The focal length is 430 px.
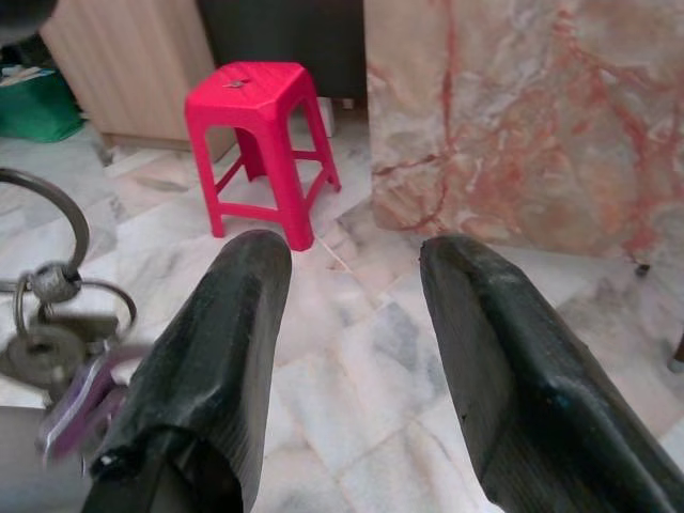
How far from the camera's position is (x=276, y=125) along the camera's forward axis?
1.027 metres

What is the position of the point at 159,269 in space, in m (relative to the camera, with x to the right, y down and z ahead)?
(-0.543, 0.049, 1.249)

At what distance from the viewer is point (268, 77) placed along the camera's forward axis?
3.659 feet

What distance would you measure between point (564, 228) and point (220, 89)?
870 millimetres

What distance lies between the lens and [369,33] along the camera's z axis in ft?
2.282

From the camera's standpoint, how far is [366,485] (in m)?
0.792

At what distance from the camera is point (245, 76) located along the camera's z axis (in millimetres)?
1139

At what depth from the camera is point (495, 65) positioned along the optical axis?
0.667m

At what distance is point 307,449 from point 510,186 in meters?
0.641

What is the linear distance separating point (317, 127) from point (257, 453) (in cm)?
126.2

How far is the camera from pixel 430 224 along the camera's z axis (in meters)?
0.897

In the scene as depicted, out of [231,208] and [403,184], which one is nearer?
[403,184]

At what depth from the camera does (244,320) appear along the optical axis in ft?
0.210

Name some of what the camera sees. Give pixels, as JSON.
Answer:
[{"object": "keys", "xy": [63, 341]}]

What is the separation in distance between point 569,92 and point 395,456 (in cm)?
70.3

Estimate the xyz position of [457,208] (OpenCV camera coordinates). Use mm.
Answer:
(223, -88, 854)

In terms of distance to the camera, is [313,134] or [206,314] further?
[313,134]

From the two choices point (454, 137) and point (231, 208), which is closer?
point (454, 137)
